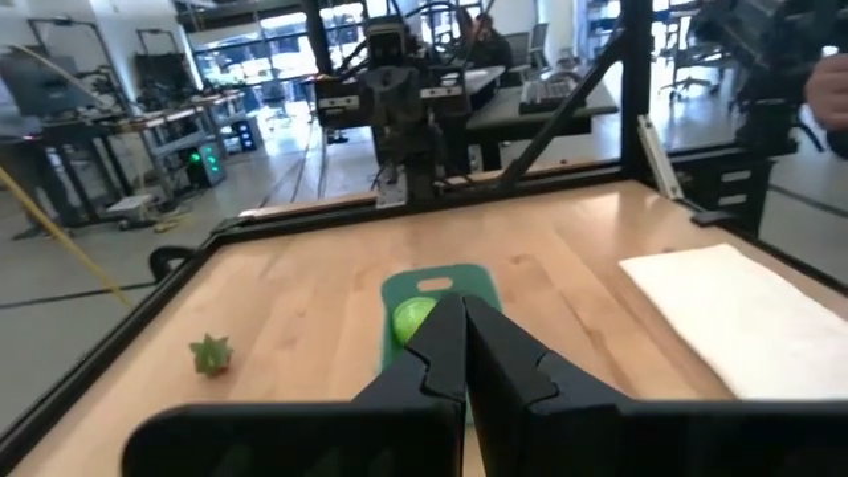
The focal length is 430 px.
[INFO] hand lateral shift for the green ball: left: 0.025 metres
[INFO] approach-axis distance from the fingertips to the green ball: 0.241 metres
